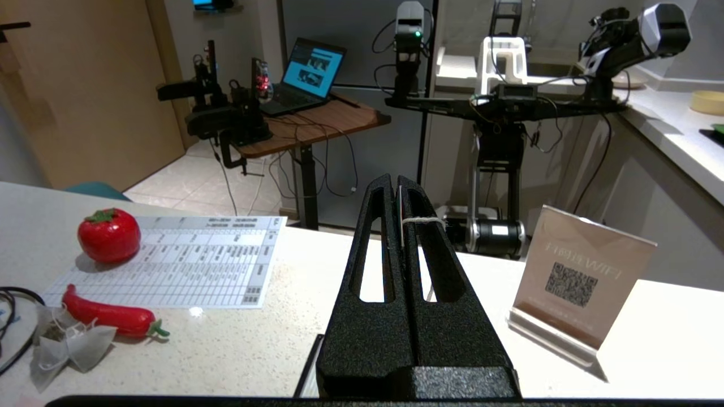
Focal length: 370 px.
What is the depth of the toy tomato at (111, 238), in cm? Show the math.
True size ~ 8.4 cm
Endpoints: (97, 210), (123, 263)
Size in the image = sqrt((123 - 97)**2 + (263 - 210)**2) = 59 px
Distance from the camera = focal length * true size / size in the image = 370 * 8.4 / 59 = 52.7 cm
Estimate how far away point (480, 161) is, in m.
1.311
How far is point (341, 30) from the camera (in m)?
1.500
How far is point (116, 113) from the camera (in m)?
2.094
